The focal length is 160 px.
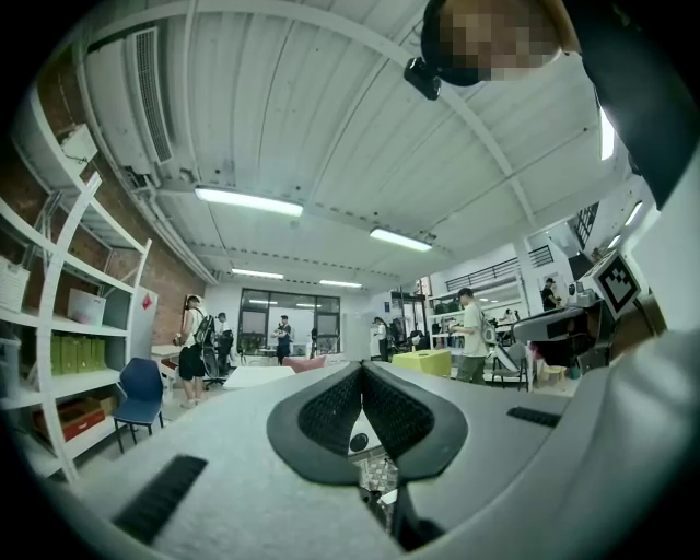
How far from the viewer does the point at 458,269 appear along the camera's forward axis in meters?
7.338

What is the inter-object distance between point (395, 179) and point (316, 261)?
104.70 inches

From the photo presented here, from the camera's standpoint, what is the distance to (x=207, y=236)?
2514mm

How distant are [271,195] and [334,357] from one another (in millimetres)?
4827

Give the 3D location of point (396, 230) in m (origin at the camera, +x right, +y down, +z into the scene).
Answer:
(0.697, -0.878, 2.772)

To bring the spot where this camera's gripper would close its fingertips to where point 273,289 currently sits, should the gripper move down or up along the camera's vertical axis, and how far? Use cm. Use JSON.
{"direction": "down", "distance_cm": 20.5}

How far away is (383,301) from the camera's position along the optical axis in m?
5.894

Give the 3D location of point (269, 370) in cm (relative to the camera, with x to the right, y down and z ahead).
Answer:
(-91.0, 94.3, 149.7)

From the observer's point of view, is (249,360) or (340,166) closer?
(340,166)

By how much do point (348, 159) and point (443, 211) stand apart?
1638mm

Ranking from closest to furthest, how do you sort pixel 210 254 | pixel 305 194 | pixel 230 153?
pixel 230 153, pixel 305 194, pixel 210 254

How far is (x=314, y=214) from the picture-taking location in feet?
6.716

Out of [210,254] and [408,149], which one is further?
[210,254]

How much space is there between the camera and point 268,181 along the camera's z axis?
1668 mm

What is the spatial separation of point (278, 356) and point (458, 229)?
5277 mm

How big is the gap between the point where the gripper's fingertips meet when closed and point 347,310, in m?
5.205

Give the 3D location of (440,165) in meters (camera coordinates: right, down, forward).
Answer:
(0.942, -1.295, 1.526)

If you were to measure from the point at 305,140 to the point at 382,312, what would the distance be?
533.1 cm

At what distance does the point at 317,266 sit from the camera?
3985mm

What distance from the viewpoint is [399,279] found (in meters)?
4.998

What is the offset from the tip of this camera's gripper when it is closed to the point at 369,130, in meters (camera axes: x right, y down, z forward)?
(0.108, -1.432, 1.100)

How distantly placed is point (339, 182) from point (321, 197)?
35.0cm

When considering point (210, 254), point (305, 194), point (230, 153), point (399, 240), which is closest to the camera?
point (230, 153)

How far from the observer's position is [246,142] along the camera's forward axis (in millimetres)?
1163

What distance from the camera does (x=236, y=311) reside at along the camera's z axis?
400.2cm

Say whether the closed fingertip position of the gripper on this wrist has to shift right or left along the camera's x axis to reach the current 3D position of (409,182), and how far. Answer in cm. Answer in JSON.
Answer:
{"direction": "right", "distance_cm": 63.8}

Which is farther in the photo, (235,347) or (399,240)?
(235,347)
